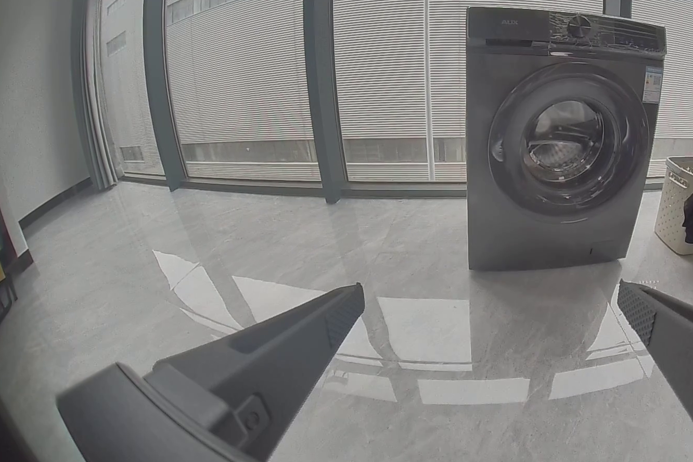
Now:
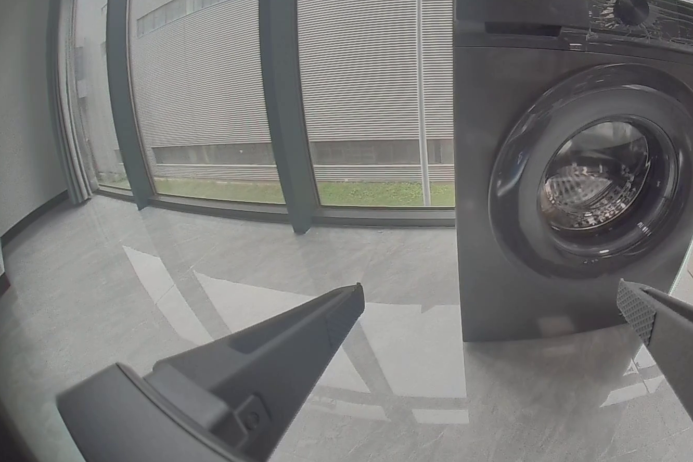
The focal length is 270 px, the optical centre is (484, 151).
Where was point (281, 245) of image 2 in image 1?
[315, 212]
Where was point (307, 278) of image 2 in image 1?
[341, 234]
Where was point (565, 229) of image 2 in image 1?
[542, 180]
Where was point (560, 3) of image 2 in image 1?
[531, 26]
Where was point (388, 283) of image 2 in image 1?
[409, 236]
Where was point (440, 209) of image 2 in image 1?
[449, 183]
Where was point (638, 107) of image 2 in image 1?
[588, 92]
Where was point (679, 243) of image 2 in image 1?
[630, 195]
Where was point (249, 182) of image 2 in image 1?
[283, 161]
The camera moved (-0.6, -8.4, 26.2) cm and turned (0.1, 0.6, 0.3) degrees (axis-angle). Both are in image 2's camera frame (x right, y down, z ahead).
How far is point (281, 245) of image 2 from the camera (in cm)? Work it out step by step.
Same point in image 1: (315, 212)
Lens distortion: too large to triangulate
Depth by eye ≈ 94.9 cm
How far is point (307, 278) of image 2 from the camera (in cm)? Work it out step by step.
Same point in image 1: (341, 234)
Lens distortion: too large to triangulate
Depth by eye ≈ 80.3 cm
